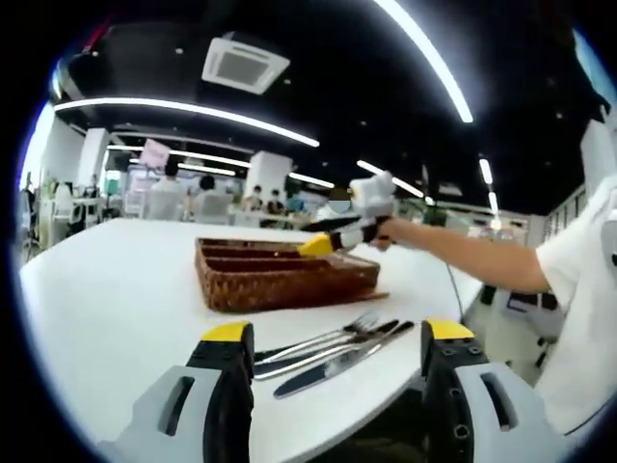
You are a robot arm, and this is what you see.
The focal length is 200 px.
> From the brown wicker tray at 280,275, how far is the fork at 333,338? In centimetres, please.
around 11.0 cm
> How far from the camera would you say the brown wicker tray at 280,275 is? In centimetres, please.
around 27.1 cm
> Of the fork at 333,338 and the knife at 338,364, which one is farther from the camera?
the fork
> distance from camera to pixel 237,385? In centimetres, please.
around 6.1 cm
> Quick one: depth of pixel 308,296? In centimetres, please.
around 30.9 cm
> Compare pixel 306,372 with pixel 198,119: which one is closer to the camera?
pixel 306,372
> For this image, determine the depth of pixel 177,338. In centimetres, please.
around 14.5 cm
> From this vantage point, how far off is pixel 314,362? In centimetres, please.
around 17.1 cm
